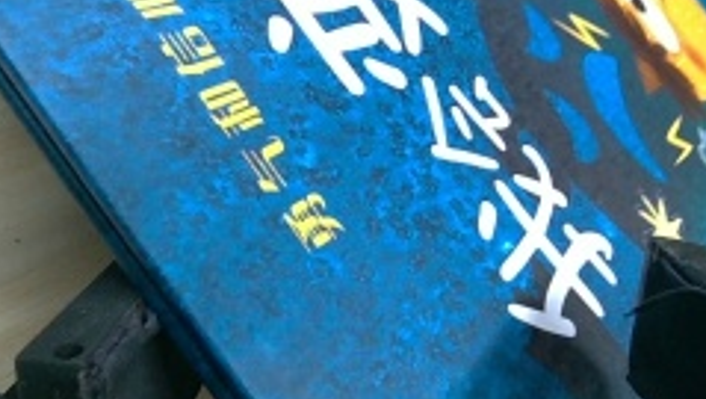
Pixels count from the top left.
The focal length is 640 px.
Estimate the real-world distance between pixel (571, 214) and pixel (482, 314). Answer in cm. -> 4.7
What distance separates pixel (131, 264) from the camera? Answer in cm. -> 7.9
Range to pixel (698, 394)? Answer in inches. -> 3.3
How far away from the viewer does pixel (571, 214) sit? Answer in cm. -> 13.5
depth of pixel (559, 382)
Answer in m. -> 0.100
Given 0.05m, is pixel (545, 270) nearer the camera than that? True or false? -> false
